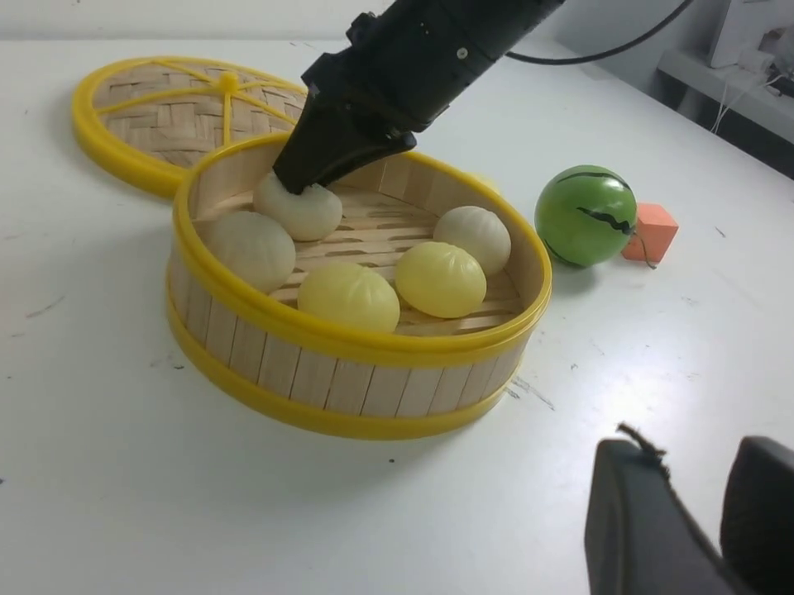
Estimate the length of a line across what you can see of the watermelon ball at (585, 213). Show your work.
Physical span ≈ 7.4 cm
Opposite edges: (559, 174), (614, 255)
Span in pixels = √((614 − 559)² + (255 − 174)²) = 98 px
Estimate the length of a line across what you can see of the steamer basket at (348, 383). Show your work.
Physical span ≈ 20.0 cm
Opposite edges: (169, 265), (539, 316)
Span in pixels = √((539 − 169)² + (316 − 265)²) = 373 px
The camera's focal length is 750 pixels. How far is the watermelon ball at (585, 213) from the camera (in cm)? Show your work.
Depth = focal length × physical span ÷ span in pixels = 750 × 7.4 ÷ 98 = 56.6 cm
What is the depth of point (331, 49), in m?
0.846
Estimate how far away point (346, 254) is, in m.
0.471
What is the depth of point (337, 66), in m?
0.385
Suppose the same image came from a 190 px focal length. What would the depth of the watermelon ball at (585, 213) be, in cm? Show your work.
Depth = focal length × physical span ÷ span in pixels = 190 × 7.4 ÷ 98 = 14.3 cm
